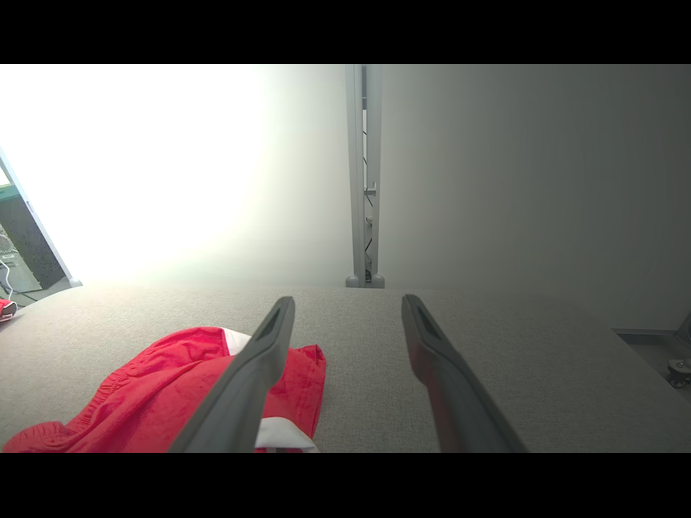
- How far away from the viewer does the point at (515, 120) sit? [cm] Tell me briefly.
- About 56.1 cm.
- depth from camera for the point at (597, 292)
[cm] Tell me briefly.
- Close to 72.5 cm.
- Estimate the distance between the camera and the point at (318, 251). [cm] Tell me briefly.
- Around 75.9 cm.
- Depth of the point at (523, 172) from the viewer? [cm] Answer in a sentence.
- Its depth is about 60.7 cm.
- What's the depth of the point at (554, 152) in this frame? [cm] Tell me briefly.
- 57.8 cm from the camera.
